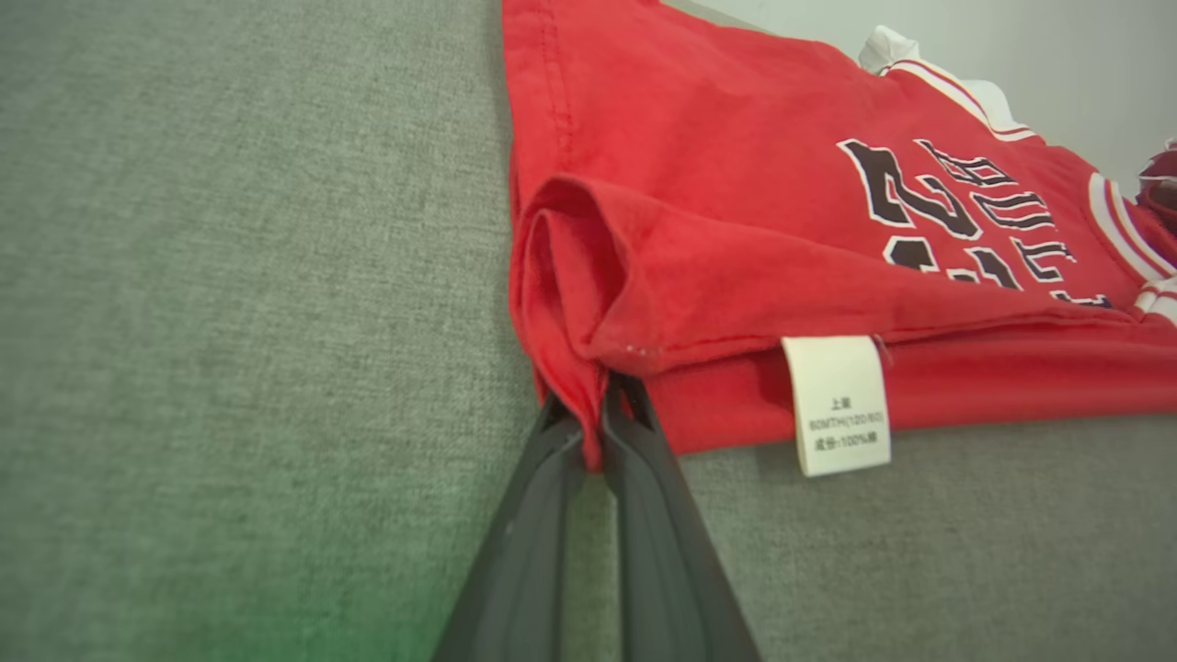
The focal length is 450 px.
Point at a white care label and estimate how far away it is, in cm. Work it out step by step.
Pixel: (839, 393)
Endpoints: (829, 336), (848, 470)
Size in pixels = sqrt((848 - 829)^2 + (470 - 336)^2) = 135 px
Physical size ≈ 3.1 cm
Distance = focal length * physical size / size in pixels = 450 * 3.1 / 135 = 10.3 cm
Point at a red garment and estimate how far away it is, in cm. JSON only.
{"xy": [713, 141], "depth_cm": 15.6}
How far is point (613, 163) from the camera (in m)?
0.136
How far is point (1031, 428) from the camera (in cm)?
15.0
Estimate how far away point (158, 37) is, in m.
0.120
